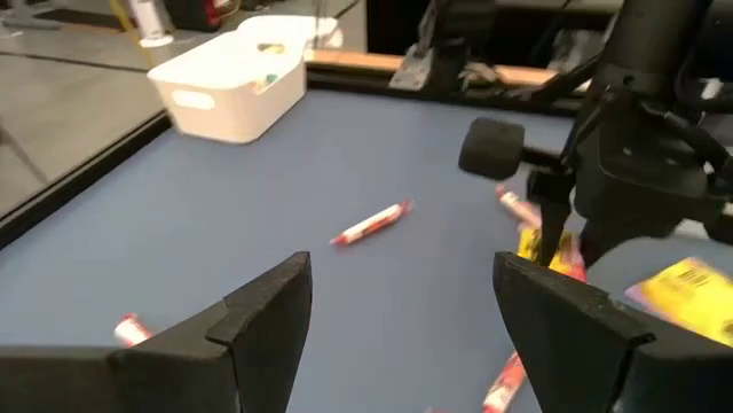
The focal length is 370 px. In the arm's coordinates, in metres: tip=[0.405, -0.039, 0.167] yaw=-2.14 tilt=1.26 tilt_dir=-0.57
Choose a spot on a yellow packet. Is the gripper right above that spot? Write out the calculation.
Yellow packet: pixel (685, 293)
Spot straight below the gripper: below the image
Gap right in the image: about 0.242 m
Gap up in the image: about 0.116 m
Image right, in the arm's axes = (cos(yaw), sin(yaw)) = (cos(-2.14), sin(-2.14)) = (-0.539, -0.842)
Image up, in the arm's axes = (-sin(yaw), cos(yaw)) = (0.842, -0.539)
Move = gap right * image right + gap up * image up = 0.242 * (-0.539, -0.842) + 0.116 * (0.842, -0.539) = (-0.033, -0.266) m
Target = tip + move = (0.405, -0.039) + (-0.033, -0.266) = (0.372, -0.305) m
Length of the move = sqrt((-0.033)^2 + (-0.266)^2) = 0.268 m
Lined up (within 0.02 m)? 0.268 >= 0.02, so no
